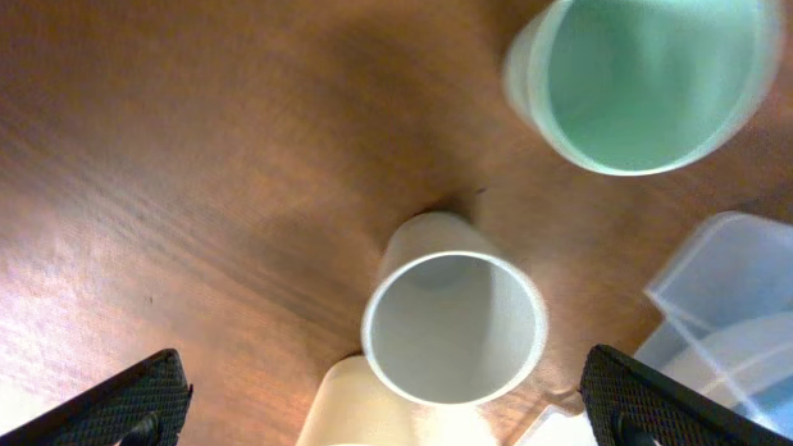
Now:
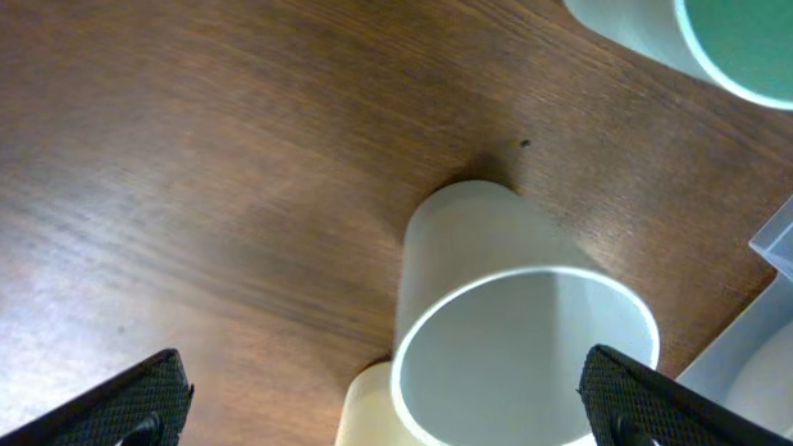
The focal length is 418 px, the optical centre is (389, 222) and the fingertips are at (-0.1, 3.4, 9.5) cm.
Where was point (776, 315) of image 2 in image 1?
[663, 353]
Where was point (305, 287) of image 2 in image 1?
[304, 282]
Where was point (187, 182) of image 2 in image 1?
[232, 187]
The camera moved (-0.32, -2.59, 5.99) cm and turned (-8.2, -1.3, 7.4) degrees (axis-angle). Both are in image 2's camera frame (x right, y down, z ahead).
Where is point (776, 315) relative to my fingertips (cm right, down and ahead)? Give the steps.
Same point in image 1: (663, 353)
Lens distortion: small
Corrected for the turn = (663, 353) rotated by (8.2, 1.3, -7.4) degrees = (680, 255)
Disparity in x = 680 - 776 = -96 px
Pixels from centre = 680 - 389 = 291 px
Depth = (focal length × move right - pixels from centre × move ahead) / disparity = (418 × (-0.32) - 291 × 5.99) / (-96) = (-133.76 - 1743.09) / (-96) = -1876.85 / (-96) = 19.6 cm
Right of the camera ≈ 18.4 cm
Down from the camera ≈ 4.4 cm
Offset = (right, down, depth) - fingertips = (18.4, 4.4, 19.6) - (-0.1, 3.4, 9.5) = (18.5, 1.0, 10.1) cm
Is that point where the fingertips would close? no
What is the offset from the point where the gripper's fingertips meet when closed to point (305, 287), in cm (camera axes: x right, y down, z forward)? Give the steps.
Same point in image 1: (304, 282)
Lens distortion: small
Corrected for the turn = (304, 282) rotated by (8.2, 1.3, -7.4) degrees = (319, 231)
Disparity in y = 231 - 287 = -56 px
Pixels from centre = 231 - 222 = 9 px
Depth = (focal length × move down - pixels from centre × move ahead) / disparity = (418 × (-2.59) - 9 × 5.99) / (-56) = (-1082.62 - 53.91) / (-56) = -1136.53 / (-56) = 20.3 cm
Right of the camera = (x - centre x) × depth / focal length = (305 - 389) × 20.3 / 418 = -4.1 cm
Down from the camera = (y - centre y) × depth / focal length = (287 - 222) × 20.3 / 418 = 3.2 cm
Offset = (right, down, depth) - fingertips = (-4.1, 3.2, 20.3) - (-0.1, 3.4, 9.5) = (-4.0, -0.2, 10.8) cm
Is that point where the fingertips would close? no
